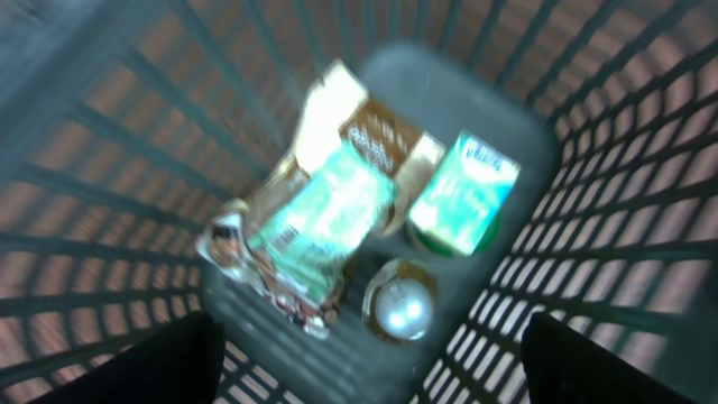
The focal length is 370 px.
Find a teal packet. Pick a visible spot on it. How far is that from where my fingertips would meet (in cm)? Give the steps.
Where the fingertips would meet: pixel (356, 331), depth ≈ 9.5 cm
Teal packet: pixel (457, 205), depth ≈ 25.5 cm
Forward = object depth - fingertip depth = 25.5 - 9.5 = 16.0 cm
Right of the fingertips ≈ 6.9 cm
Down from the fingertips ≈ -3.1 cm
Total distance = √(forward² + right² + down²) = √(16.0² + 6.9² + (-3.1)²) = 17.7 cm
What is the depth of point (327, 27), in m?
0.30
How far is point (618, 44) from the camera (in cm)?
25.8
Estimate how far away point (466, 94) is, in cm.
39.2
